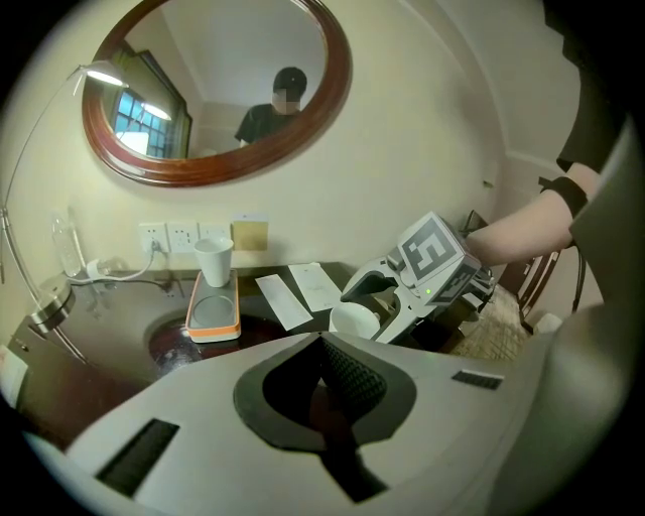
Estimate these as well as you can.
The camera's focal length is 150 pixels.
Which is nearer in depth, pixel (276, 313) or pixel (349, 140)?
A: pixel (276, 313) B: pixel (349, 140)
A: pixel (276, 313)

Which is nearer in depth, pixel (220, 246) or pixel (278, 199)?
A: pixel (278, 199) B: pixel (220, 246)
B: pixel (220, 246)

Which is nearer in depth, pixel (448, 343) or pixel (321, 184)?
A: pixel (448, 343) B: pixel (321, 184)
B: pixel (321, 184)

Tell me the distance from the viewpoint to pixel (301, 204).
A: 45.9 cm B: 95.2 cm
A: 45.9 cm

